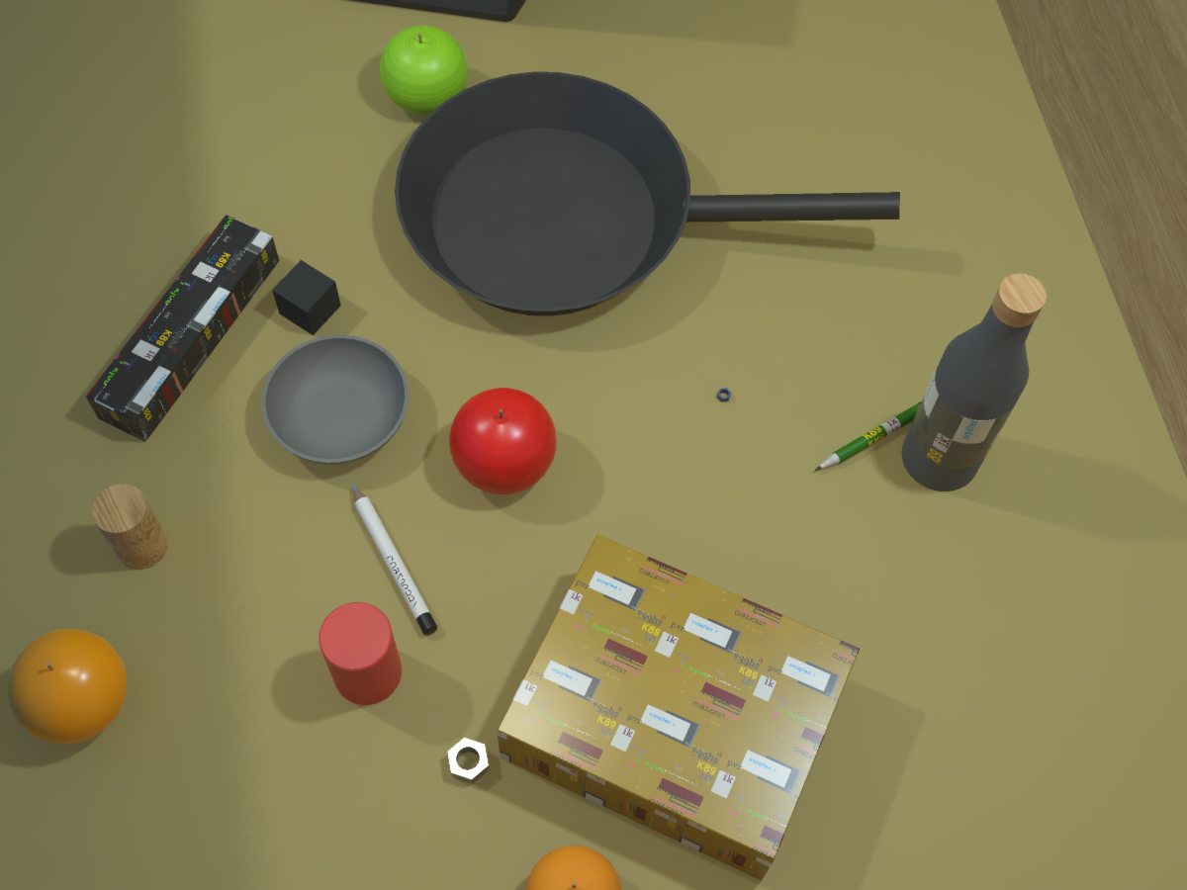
| the box at pixel column 678, row 705 range from camera | 998 mm. |
| range the box at pixel column 678, row 705 to the point at column 639, row 649 | 47 mm. |
| the cylinder at pixel column 360, row 653 ↔ the pen at pixel column 870, row 437 distance | 427 mm. |
| estimated depth of the pen at pixel column 870, row 437 | 1159 mm. |
| the cylinder at pixel column 360, row 653 camera depth | 1000 mm. |
| deeper object, the point at column 100, row 682 vs the point at column 398, row 366 | The point at column 398, row 366. |
| shallower of the point at column 929, row 125 and the point at column 915, row 468 | The point at column 915, row 468. |
